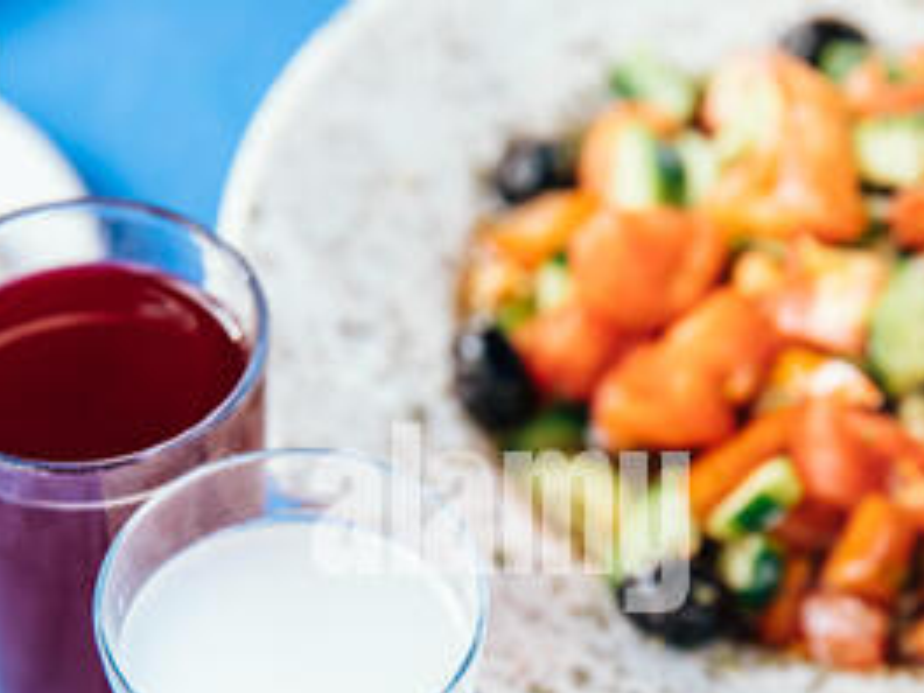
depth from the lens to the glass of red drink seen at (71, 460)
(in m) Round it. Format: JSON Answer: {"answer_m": 0.47}
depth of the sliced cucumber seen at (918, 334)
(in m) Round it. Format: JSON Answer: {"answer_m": 0.56}
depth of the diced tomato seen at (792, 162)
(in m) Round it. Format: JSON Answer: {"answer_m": 0.57}
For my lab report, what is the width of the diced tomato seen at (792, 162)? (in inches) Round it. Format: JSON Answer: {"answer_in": 1}
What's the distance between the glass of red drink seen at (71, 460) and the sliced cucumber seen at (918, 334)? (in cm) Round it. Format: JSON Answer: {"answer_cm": 17}
